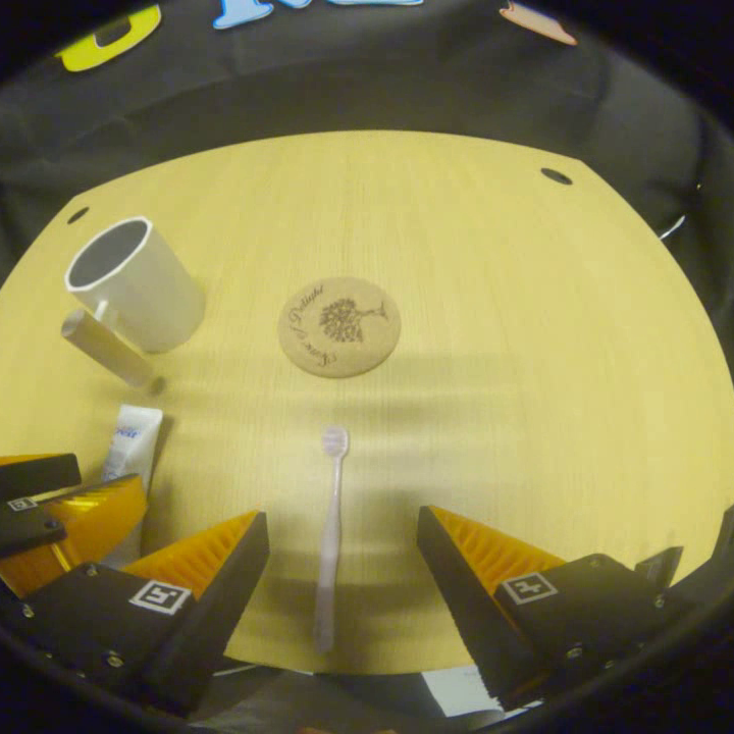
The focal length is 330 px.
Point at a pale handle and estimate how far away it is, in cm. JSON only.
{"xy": [86, 332], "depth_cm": 13.4}
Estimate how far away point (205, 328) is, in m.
0.250
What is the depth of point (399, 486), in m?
0.188
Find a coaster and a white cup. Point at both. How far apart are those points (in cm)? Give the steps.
Coaster: at (339, 319), depth ≈ 23.9 cm
White cup: at (140, 294), depth ≈ 17.7 cm
Offset in the image plane ≈ 12.9 cm
Depth offset = 23.9 - 17.7 = 6.2 cm
Straight-line distance = sqrt(offset in the image plane^2 + depth offset^2) = sqrt(12.9^2 + 6.2^2) = 14.3 cm
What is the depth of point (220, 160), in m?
0.412
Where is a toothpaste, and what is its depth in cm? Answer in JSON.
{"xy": [130, 455], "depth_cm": 17.4}
